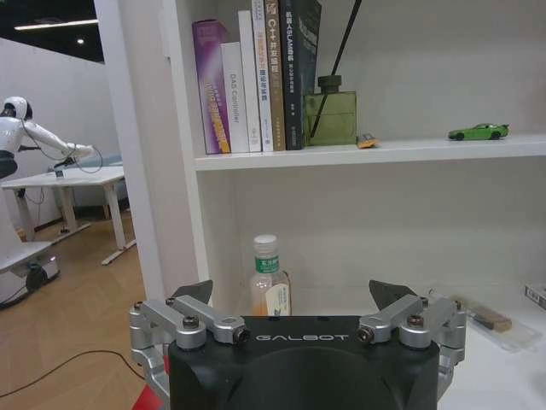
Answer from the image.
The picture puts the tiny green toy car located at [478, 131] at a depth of 52cm.
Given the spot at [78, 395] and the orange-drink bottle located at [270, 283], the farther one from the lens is the spot at [78, 395].
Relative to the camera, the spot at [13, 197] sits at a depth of 333cm.
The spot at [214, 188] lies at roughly 61cm from the camera.
